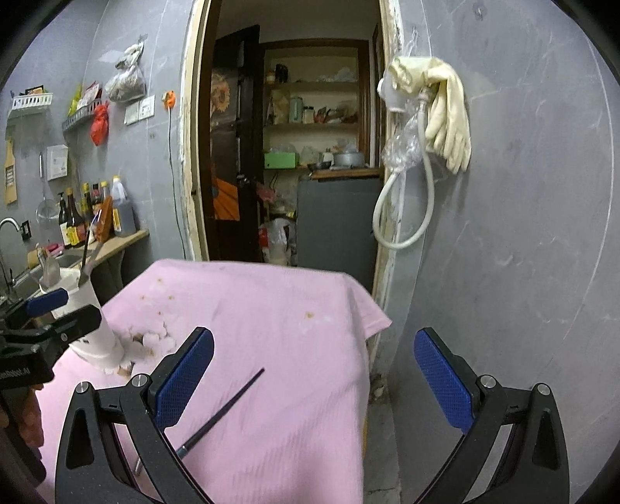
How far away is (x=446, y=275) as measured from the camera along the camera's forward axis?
0.57 meters

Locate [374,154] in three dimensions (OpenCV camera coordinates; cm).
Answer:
(47.5, -82.3, 165.0)

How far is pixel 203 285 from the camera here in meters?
0.43

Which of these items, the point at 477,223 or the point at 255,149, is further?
the point at 255,149

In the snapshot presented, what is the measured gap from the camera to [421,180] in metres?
0.66

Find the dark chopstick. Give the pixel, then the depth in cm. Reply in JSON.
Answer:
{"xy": [221, 415], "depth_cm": 20.4}

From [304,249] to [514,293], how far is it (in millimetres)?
970

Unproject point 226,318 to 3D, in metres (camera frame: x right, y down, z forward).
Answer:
(-0.138, 0.090, 0.360)

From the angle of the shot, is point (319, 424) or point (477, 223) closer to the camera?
point (319, 424)

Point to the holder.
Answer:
[104,344]

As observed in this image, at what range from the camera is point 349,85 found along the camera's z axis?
5.067 feet

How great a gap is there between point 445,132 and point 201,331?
0.58m

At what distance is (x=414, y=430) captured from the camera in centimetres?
60.5

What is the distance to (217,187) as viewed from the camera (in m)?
1.54

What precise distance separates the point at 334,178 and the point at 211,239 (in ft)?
2.02

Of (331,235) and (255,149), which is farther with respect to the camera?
(255,149)

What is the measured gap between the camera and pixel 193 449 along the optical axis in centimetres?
16.0

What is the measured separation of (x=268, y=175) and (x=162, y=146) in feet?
4.41

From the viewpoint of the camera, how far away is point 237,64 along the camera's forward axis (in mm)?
1156
